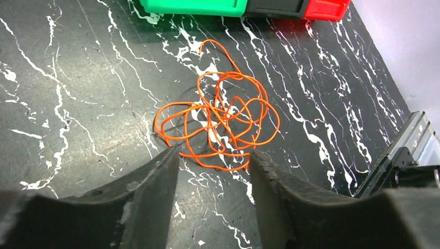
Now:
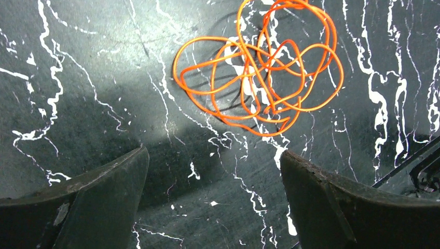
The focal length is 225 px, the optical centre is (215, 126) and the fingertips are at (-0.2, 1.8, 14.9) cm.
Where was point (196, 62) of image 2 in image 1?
[171, 120]
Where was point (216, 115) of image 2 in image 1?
[191, 158]
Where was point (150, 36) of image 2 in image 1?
[136, 104]
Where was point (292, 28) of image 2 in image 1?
[237, 94]
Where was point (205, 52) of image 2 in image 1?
[177, 113]
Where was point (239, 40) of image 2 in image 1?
[200, 103]
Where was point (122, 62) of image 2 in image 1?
[115, 122]
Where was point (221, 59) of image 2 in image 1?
[189, 116]
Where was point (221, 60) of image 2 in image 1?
[190, 117]
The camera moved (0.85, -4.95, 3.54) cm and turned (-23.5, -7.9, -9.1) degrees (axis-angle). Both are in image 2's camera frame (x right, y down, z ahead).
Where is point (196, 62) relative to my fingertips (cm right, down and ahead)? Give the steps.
Same point in image 1: (171, 120)
Lens distortion: small
Corrected for the turn = (171, 120) rotated by (23.5, 7.9, 9.1) degrees = (209, 17)
Parallax in y = 17 - 62 = -45 px
Pixels from centre = 17 - 126 = -109 px
Depth = (focal length * move down - pixels from centre * move ahead) / parallax = (225 * (-4.95) - (-109) * 3.54) / (-45) = (-1113.75 - (-385.86)) / (-45) = -727.89 / (-45) = 16.2 cm
Right of the camera = (x - centre x) * depth / focal length = (196 - 215) * 16.2 / 225 = -1.4 cm
Down from the camera = (y - centre y) * depth / focal length = (62 - 126) * 16.2 / 225 = -4.6 cm
Offset = (right, down, depth) - fingertips = (-1.4, -4.6, 16.2) - (-0.2, 1.8, 14.9) = (-1.2, -6.4, 1.3) cm
Between the fingers? no
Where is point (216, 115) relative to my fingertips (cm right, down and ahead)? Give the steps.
Same point in image 1: (191, 158)
Lens distortion: small
Corrected for the turn = (191, 158) rotated by (23.5, 7.9, 9.1) degrees = (225, 62)
Parallax in y = 62 - 115 = -53 px
Pixels from centre = 62 - 126 = -64 px
Depth = (focal length * move down - pixels from centre * move ahead) / parallax = (225 * (-4.95) - (-64) * 3.54) / (-53) = (-1113.75 - (-226.56)) / (-53) = -887.19 / (-53) = 16.7 cm
Right of the camera = (x - centre x) * depth / focal length = (216 - 215) * 16.7 / 225 = 0.1 cm
Down from the camera = (y - centre y) * depth / focal length = (115 - 126) * 16.7 / 225 = -0.8 cm
Offset = (right, down, depth) - fingertips = (0.1, -0.8, 16.7) - (-0.2, 1.8, 14.9) = (0.3, -2.6, 1.8) cm
Between the fingers? no
